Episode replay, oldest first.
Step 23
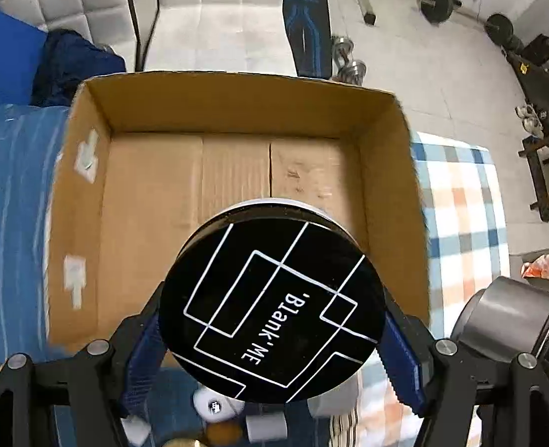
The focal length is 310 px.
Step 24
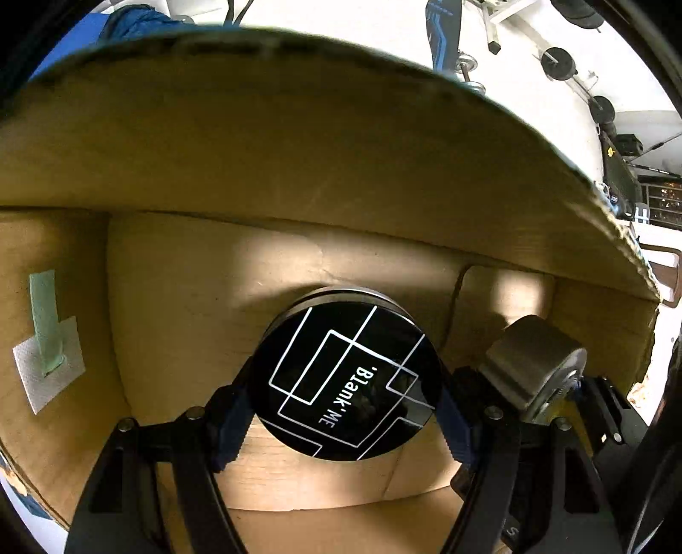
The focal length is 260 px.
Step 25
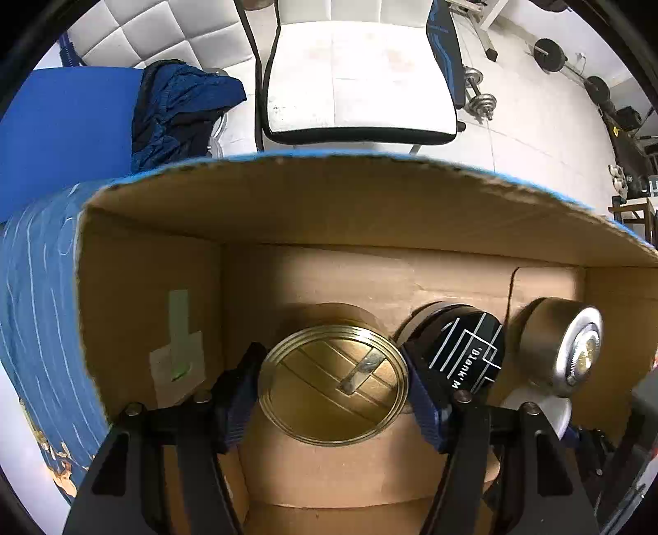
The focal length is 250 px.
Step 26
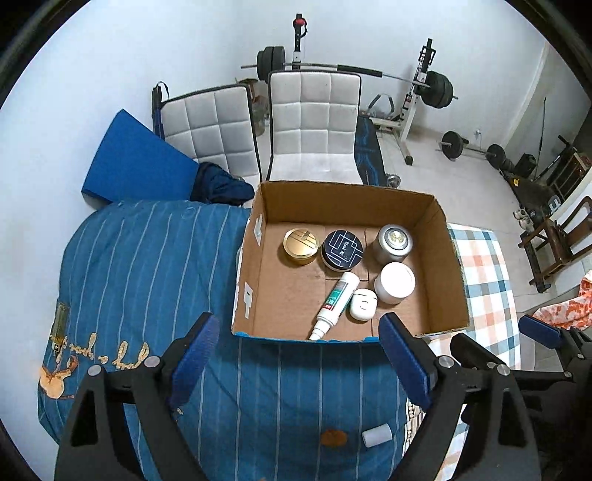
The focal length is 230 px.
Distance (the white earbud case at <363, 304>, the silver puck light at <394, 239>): 0.125m
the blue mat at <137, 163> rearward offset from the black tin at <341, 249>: 0.139m
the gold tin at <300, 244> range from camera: 0.402m
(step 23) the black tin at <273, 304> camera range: 0.089m
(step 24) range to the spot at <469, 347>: 0.189m
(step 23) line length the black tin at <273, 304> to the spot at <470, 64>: 2.241m
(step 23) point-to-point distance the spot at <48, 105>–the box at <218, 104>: 0.538m
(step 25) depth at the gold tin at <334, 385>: 0.098m
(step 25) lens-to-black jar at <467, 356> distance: 0.135m
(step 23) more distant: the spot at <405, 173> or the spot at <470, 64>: The spot at <470, 64>
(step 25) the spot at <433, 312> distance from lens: 0.149m
